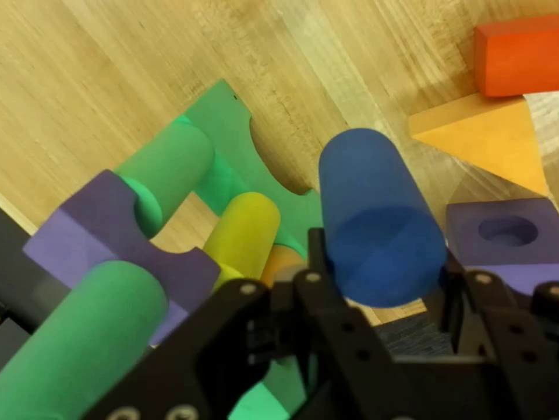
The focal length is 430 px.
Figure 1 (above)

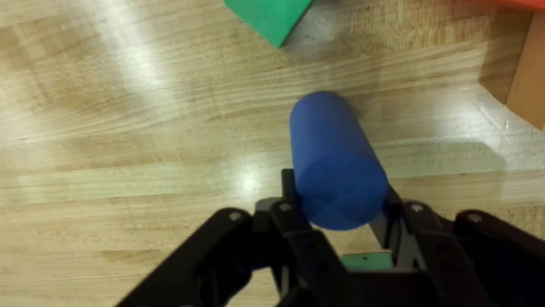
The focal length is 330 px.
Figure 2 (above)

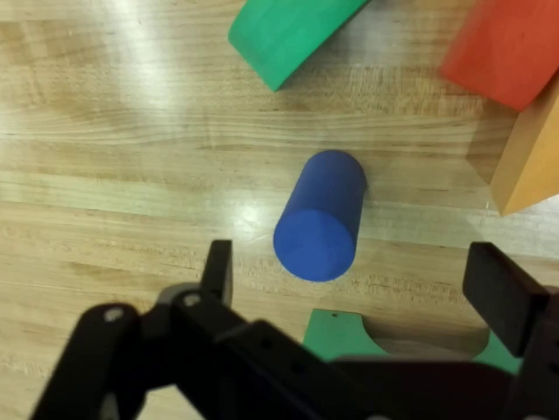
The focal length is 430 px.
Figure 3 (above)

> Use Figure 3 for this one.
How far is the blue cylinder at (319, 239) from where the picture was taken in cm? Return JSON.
{"value_cm": 19.4}
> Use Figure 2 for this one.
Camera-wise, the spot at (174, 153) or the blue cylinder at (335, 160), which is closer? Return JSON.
{"value": "blue cylinder at (335, 160)"}
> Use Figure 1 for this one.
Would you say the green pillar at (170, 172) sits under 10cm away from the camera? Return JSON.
{"value": false}
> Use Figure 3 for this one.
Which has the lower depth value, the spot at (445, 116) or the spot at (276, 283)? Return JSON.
{"value": "spot at (445, 116)"}
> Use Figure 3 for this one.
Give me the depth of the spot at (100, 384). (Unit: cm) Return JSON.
{"value_cm": 8.3}
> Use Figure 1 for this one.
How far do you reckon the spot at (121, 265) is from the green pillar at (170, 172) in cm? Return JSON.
{"value_cm": 6.6}
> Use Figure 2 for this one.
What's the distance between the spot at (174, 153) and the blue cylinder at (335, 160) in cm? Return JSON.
{"value_cm": 13.6}
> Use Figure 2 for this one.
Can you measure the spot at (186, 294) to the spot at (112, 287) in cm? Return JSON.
{"value_cm": 27.3}
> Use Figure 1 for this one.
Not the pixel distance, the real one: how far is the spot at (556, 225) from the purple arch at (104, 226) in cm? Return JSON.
{"value_cm": 29.0}
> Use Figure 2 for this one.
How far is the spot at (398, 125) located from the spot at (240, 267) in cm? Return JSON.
{"value_cm": 13.2}
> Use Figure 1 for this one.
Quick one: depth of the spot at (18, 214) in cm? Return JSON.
{"value_cm": 46.2}
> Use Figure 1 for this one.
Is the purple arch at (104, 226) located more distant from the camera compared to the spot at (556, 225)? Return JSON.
{"value": false}
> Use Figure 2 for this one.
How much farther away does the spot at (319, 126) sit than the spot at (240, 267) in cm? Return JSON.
{"value_cm": 4.1}
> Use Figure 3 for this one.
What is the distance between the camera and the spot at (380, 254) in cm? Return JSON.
{"value_cm": 27.5}
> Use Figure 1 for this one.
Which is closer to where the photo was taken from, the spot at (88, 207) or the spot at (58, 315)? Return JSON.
{"value": "spot at (58, 315)"}
